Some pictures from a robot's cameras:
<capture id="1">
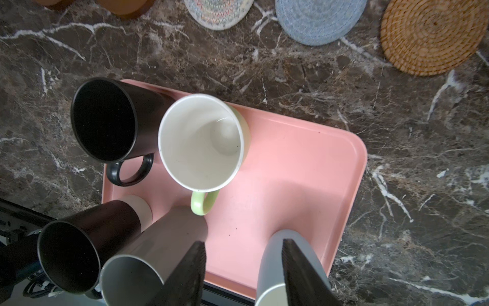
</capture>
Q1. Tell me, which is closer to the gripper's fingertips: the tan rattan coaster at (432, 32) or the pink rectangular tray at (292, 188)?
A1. The pink rectangular tray.

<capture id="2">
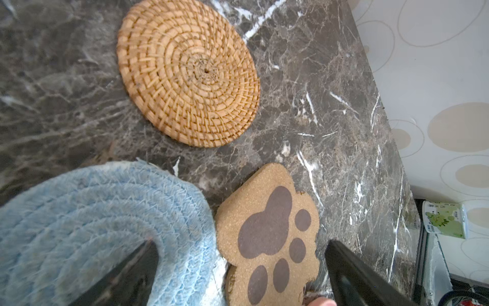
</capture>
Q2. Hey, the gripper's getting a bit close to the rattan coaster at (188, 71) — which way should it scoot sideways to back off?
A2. Right.

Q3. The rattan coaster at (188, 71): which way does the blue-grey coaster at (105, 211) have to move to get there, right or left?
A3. Right.

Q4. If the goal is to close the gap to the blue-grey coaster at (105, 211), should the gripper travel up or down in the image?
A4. Up.

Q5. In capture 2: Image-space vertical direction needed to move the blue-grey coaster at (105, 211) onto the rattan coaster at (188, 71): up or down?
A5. Up.

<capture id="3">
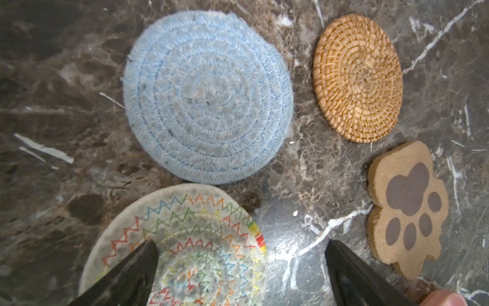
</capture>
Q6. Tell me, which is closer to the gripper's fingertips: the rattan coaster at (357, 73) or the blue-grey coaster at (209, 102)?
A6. The blue-grey coaster.

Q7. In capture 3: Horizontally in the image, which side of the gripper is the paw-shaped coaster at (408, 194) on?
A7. Right.

